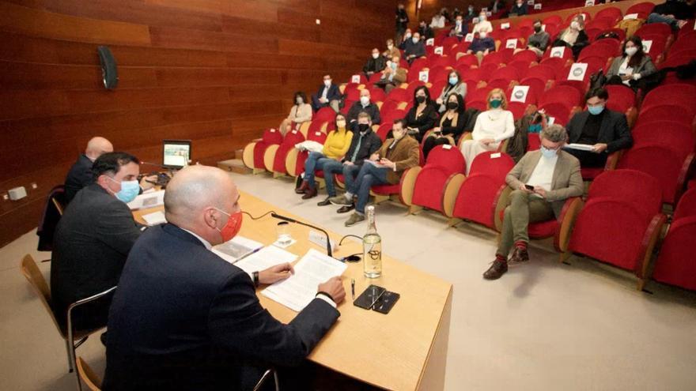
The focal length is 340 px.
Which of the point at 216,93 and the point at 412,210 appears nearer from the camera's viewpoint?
the point at 412,210

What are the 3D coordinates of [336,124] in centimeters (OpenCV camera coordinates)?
(-17, -105, 504)

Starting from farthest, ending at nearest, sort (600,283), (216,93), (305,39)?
(305,39) → (216,93) → (600,283)

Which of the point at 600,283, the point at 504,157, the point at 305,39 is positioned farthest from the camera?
the point at 305,39

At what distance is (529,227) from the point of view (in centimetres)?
294

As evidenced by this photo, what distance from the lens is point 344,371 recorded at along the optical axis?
3.47 ft

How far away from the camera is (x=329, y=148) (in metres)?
5.04

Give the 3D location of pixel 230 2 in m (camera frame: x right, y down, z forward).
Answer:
(-2.30, -3.78, 6.69)

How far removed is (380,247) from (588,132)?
129 inches

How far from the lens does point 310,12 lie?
834 cm

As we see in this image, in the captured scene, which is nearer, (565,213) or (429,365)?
(429,365)

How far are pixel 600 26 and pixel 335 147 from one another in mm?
6014

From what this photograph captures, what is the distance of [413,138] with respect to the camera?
13.9ft

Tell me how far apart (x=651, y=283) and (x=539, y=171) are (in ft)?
3.86

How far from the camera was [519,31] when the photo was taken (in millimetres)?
7664

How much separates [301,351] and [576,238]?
2.65 m

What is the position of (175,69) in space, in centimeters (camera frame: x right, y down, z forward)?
(-304, -223, 600)

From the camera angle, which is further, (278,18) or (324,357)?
(278,18)

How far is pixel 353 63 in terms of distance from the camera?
1000 cm

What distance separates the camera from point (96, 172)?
6.50 feet

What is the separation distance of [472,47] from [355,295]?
7790mm

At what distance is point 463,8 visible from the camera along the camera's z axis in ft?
41.5

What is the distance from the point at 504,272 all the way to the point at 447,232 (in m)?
0.89
